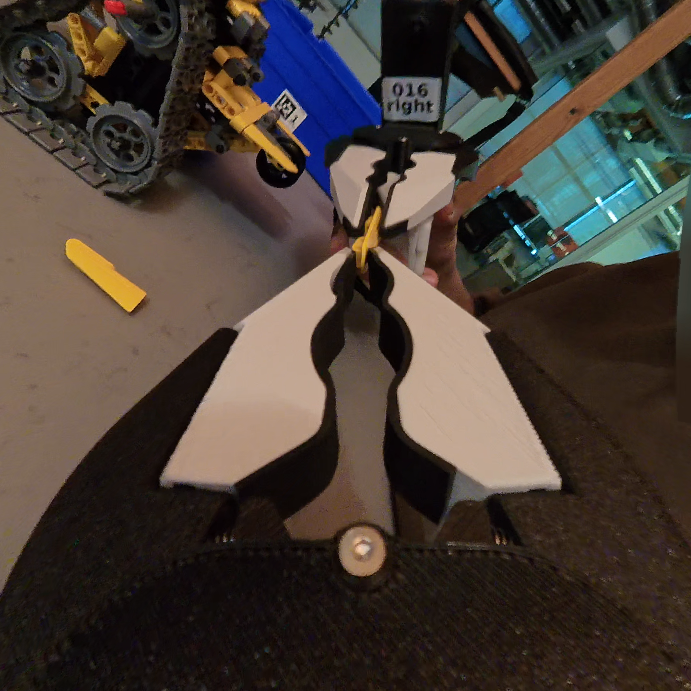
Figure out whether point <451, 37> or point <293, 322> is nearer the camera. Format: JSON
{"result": "point <293, 322>"}
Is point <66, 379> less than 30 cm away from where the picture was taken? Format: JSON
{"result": true}
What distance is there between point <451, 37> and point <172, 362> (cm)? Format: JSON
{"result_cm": 24}
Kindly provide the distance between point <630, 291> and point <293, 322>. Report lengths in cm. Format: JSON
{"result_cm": 32}
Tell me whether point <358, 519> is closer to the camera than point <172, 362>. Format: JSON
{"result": false}
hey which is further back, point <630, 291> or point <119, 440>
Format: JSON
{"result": "point <630, 291>"}
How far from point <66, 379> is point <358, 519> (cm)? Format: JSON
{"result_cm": 16}
